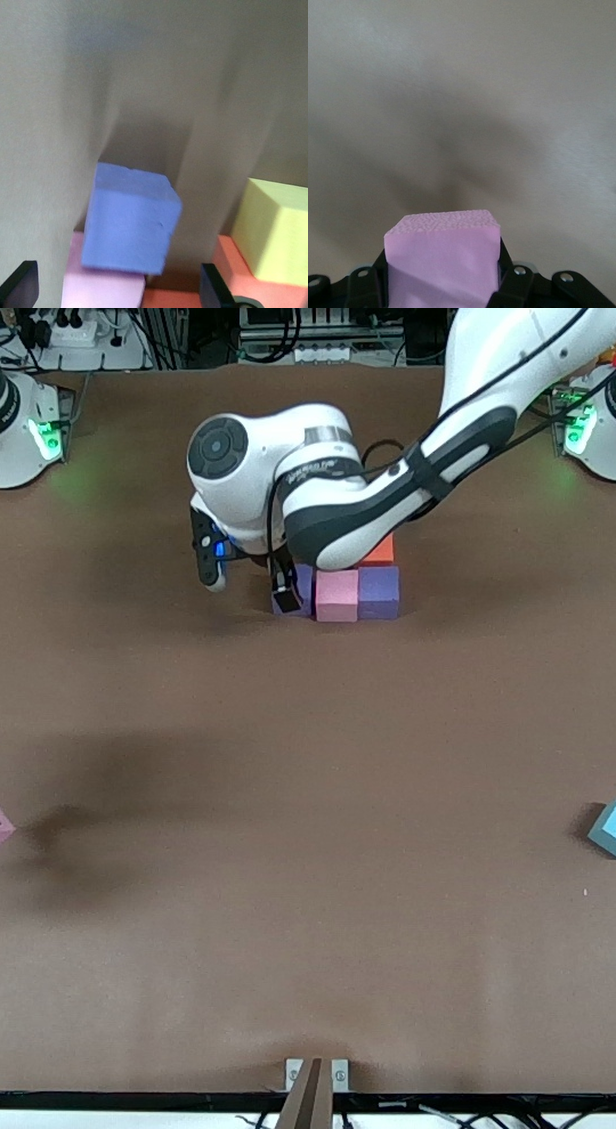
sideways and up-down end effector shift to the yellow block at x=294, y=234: 12 cm right, then 2 cm up
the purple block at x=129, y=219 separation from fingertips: 3 cm
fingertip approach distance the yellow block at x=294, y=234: 3 cm
